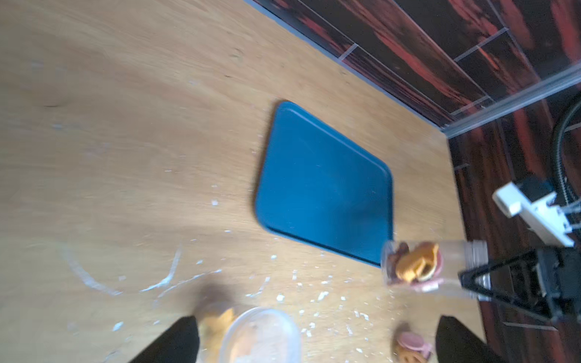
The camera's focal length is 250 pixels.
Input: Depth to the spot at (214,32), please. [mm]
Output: approx. 409 millimeters
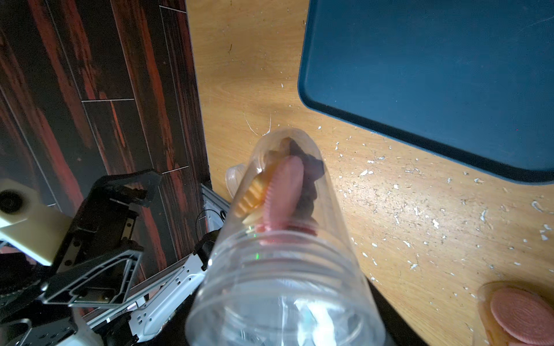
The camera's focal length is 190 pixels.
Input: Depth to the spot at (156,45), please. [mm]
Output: approx. 562 millimeters
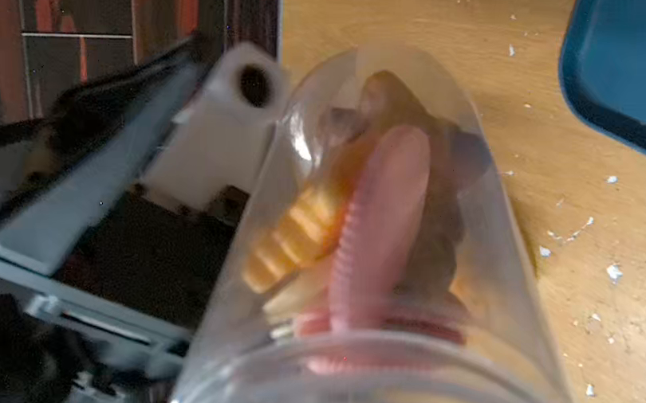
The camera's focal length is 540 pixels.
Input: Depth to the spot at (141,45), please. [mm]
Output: approx. 657 millimeters
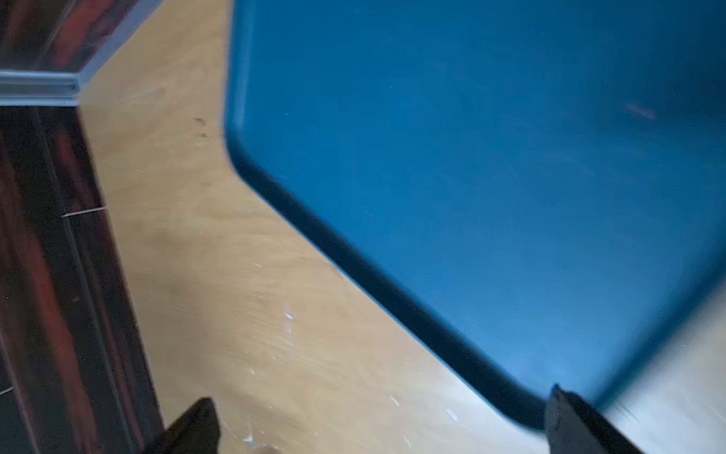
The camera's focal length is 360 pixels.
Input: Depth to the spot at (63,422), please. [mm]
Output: approx. 639 millimeters
